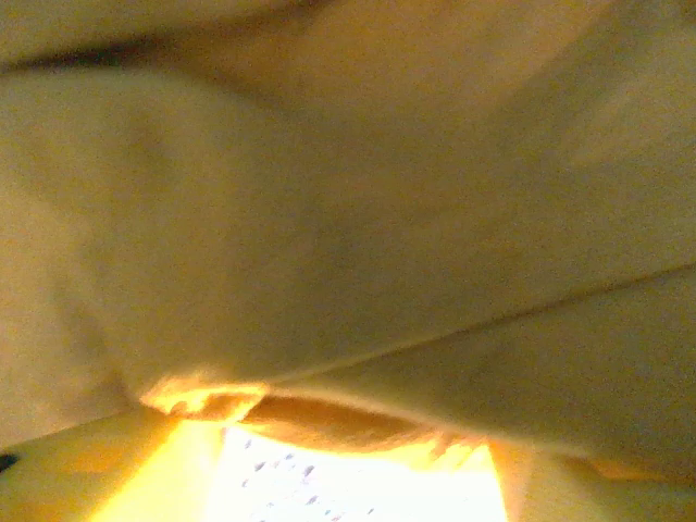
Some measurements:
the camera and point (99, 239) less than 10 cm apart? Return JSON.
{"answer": true}
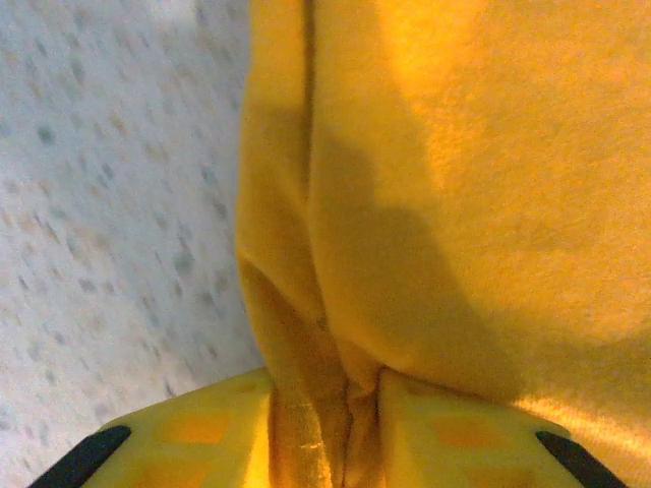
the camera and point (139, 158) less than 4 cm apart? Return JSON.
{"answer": false}
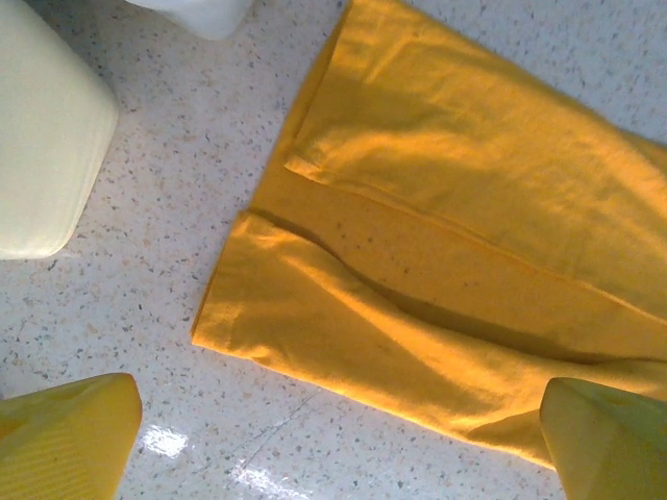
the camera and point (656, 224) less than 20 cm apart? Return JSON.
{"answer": false}
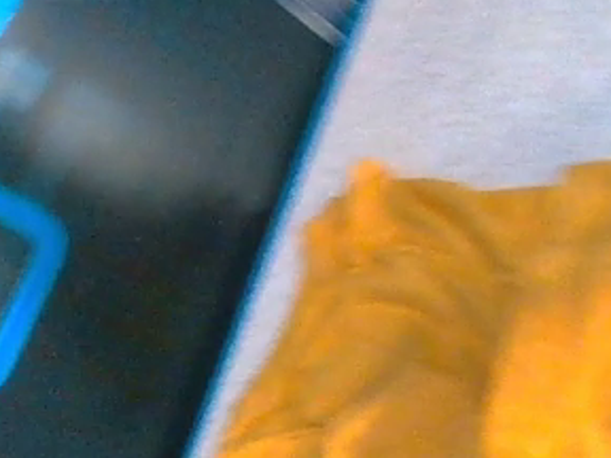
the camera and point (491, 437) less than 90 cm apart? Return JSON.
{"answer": true}
